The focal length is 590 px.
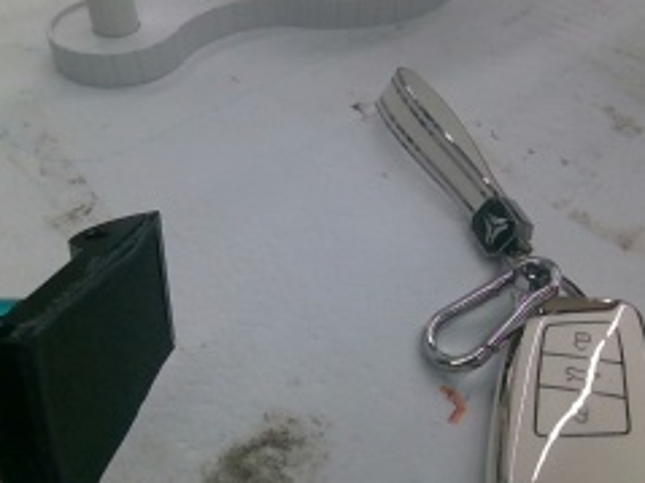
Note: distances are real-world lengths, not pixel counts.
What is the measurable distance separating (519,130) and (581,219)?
54mm

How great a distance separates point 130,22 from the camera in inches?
10.38

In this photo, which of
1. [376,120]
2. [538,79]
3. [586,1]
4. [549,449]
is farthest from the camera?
[586,1]

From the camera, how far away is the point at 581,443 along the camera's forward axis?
137 mm

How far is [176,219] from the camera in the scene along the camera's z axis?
0.677 ft

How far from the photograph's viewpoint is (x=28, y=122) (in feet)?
0.793

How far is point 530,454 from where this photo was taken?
0.137 metres

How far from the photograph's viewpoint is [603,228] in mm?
207

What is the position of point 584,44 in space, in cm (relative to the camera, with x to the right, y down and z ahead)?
(13.8, -10.4, 29.8)

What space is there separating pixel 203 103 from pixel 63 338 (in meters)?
0.196

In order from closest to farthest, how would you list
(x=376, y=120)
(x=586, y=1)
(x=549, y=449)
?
(x=549, y=449)
(x=376, y=120)
(x=586, y=1)

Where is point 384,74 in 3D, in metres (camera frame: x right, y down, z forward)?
(0.029, -0.078, 0.272)

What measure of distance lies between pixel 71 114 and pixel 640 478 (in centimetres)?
23.5

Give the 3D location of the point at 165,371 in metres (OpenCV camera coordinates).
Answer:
(-0.043, 0.036, 0.167)

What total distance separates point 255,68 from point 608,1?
0.717 feet

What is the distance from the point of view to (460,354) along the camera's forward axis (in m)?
0.163

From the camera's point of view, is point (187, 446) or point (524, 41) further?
point (524, 41)

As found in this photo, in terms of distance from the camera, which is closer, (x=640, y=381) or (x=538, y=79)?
(x=640, y=381)

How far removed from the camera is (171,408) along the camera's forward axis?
0.160 metres

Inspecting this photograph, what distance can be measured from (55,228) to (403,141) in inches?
4.98

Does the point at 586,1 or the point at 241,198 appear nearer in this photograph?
the point at 241,198

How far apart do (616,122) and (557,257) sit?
93mm

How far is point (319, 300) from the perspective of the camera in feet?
0.604
